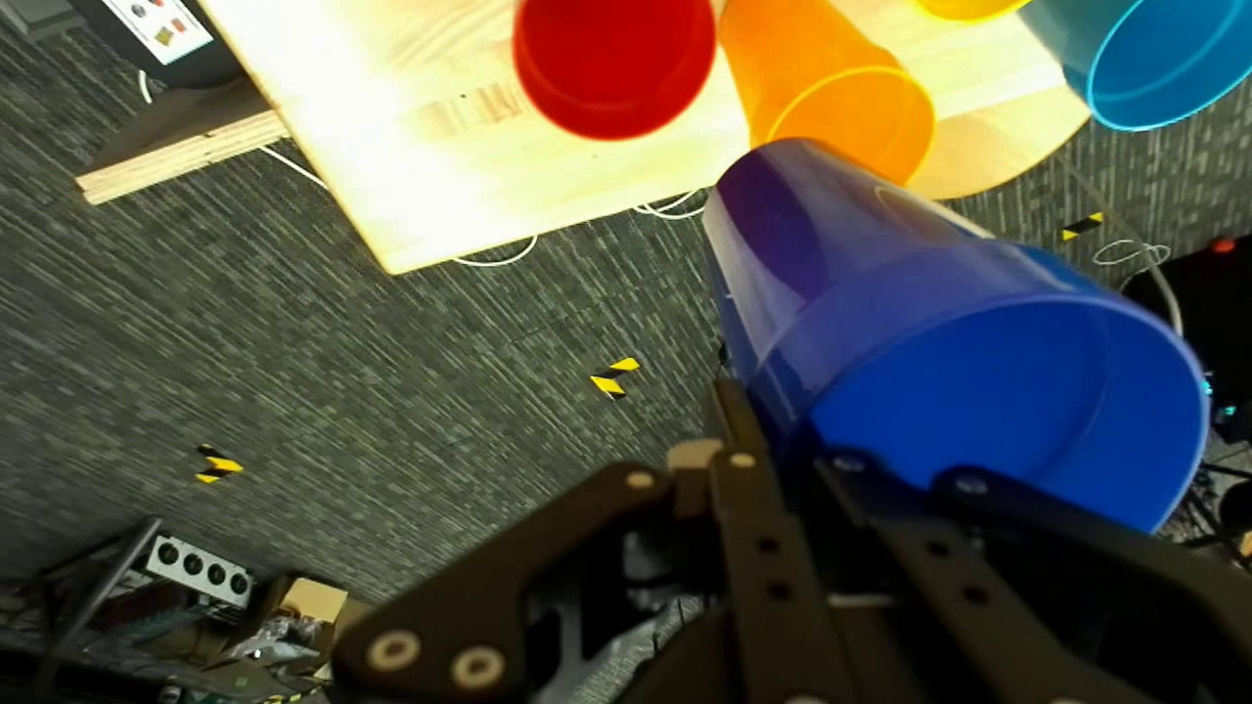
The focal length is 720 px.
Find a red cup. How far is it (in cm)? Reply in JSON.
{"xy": [610, 55], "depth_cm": 35.8}
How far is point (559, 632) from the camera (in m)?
0.099
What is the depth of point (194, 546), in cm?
265.4
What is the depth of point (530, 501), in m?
2.722
